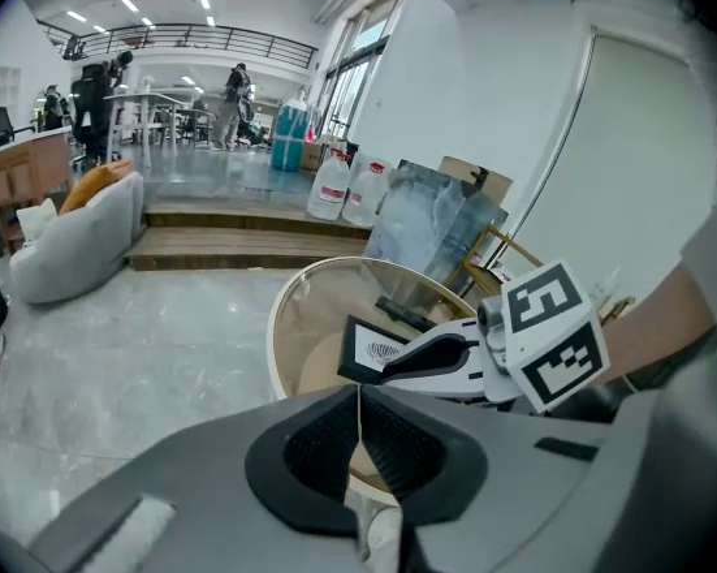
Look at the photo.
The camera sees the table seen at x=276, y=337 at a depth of 28.2 centimetres.
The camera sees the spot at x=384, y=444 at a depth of 7.8 centimetres.
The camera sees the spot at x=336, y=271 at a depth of 52.6 centimetres.
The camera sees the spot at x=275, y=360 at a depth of 25.1 centimetres.
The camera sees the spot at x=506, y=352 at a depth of 11.1 centimetres.
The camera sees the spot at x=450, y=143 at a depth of 125.3 centimetres.
